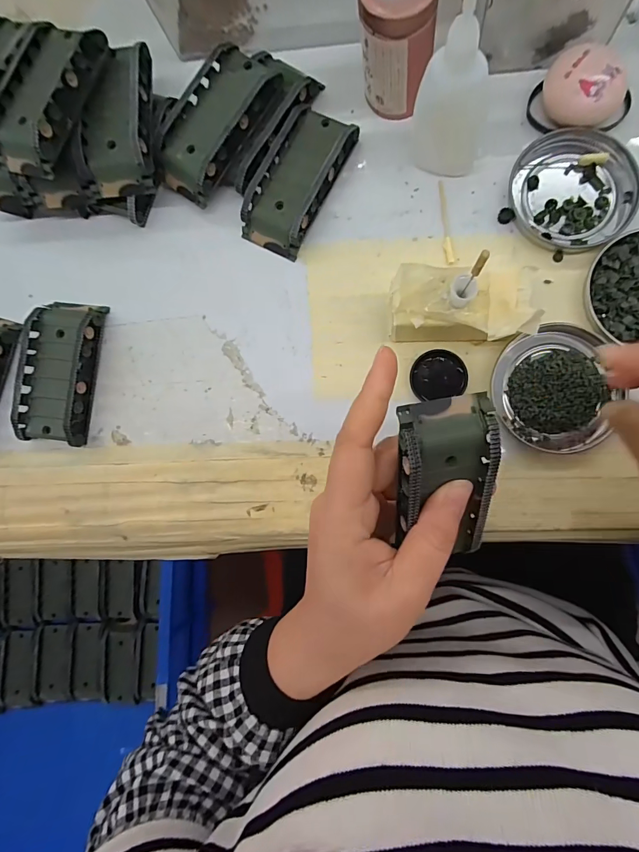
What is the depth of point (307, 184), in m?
0.256
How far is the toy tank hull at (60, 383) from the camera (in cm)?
26.8
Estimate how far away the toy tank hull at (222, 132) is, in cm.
26.4
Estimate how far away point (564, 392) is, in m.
0.238
